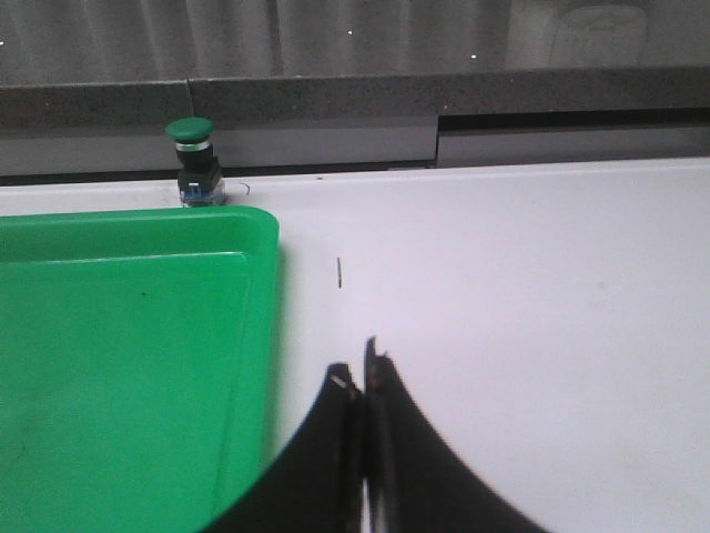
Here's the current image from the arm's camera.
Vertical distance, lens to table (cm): 23.4
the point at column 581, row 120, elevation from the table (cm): 3.8
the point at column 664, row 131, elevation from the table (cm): 2.7
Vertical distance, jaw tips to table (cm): 14.3
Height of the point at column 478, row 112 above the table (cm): 6.0
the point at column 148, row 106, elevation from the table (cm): 7.5
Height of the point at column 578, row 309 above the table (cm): 0.0
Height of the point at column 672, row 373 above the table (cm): 0.0
